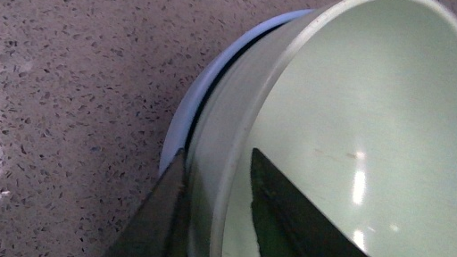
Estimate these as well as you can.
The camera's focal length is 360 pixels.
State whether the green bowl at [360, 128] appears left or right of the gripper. Confirmed: right.
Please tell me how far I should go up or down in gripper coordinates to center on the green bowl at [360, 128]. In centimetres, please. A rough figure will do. Go 4 cm down.
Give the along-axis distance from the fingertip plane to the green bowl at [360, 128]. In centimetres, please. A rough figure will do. Roughly 6 cm ahead of the tips.
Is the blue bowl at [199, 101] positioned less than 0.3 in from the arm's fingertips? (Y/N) N.
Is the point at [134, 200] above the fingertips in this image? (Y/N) N.
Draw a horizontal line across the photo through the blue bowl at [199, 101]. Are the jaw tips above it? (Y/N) N.
